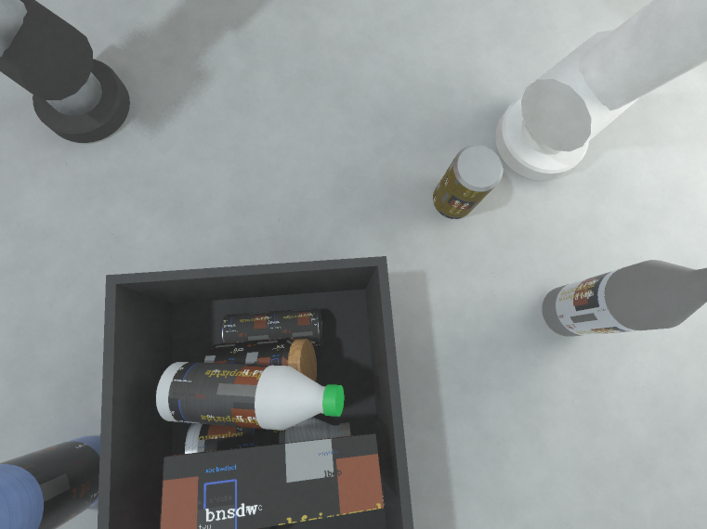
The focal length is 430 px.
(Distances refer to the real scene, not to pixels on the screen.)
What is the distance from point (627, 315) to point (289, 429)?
0.415 metres

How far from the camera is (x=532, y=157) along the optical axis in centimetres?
66.0

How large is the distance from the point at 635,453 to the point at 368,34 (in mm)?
773

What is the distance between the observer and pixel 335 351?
0.613m

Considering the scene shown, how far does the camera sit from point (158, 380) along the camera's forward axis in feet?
1.784

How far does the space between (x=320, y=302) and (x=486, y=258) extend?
0.263 metres

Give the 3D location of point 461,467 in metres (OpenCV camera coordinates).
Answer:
(0.150, 0.282, 0.592)

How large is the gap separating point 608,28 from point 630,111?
0.165m

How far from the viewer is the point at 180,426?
58.0 cm

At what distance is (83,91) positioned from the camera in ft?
1.979

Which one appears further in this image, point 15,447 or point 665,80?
point 15,447

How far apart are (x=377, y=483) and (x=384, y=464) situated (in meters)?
0.133

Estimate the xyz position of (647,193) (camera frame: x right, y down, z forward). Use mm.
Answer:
(479, -116, 697)

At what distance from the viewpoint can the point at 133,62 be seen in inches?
27.33

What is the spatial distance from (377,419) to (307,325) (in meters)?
0.163

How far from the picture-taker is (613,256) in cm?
67.1

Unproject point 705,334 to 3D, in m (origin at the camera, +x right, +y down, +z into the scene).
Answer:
(0.539, 0.108, 0.652)

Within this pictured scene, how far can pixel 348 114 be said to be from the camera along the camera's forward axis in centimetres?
69.7

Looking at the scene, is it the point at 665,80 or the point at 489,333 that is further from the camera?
the point at 489,333

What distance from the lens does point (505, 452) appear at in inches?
23.59
